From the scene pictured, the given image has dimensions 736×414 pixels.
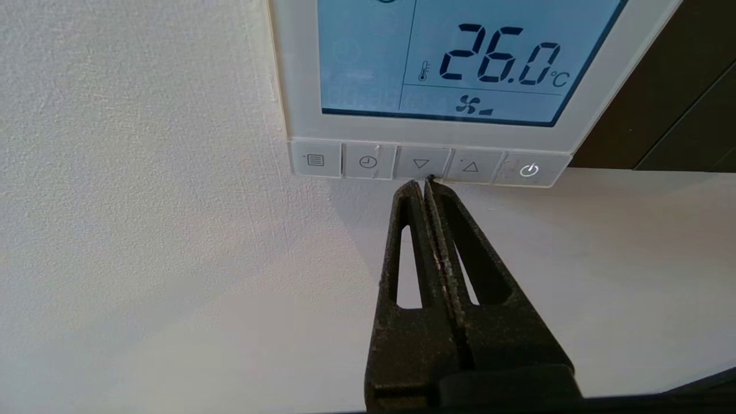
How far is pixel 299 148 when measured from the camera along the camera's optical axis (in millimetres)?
103

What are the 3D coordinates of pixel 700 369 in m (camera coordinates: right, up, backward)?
(0.316, -0.150, -0.352)

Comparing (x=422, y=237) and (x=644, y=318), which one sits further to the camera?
(x=644, y=318)

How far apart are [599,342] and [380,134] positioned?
10.84 inches

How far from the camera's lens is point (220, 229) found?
0.531 ft

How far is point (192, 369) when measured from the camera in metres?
0.279

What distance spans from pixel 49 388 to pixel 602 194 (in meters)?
0.412

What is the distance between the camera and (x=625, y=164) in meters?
0.127

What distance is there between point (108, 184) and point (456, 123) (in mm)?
128

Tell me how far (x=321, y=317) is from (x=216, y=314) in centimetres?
6.2

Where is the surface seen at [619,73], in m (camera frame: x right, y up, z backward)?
(0.059, 0.033, -0.086)

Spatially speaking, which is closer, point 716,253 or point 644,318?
point 716,253

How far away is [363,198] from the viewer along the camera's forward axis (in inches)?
5.92

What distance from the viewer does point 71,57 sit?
0.100 metres

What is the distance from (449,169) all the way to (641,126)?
0.201 feet

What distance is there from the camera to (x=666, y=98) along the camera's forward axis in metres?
0.103

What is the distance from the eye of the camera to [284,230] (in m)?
0.164

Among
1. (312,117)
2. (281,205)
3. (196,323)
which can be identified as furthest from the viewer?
(196,323)

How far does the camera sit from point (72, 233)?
157mm

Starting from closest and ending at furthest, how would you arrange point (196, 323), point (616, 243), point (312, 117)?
point (312, 117) → point (616, 243) → point (196, 323)

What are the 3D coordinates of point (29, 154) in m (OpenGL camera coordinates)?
(-0.117, 0.020, -0.125)

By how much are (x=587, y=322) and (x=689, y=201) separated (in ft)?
0.401

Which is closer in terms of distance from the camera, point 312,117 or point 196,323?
point 312,117
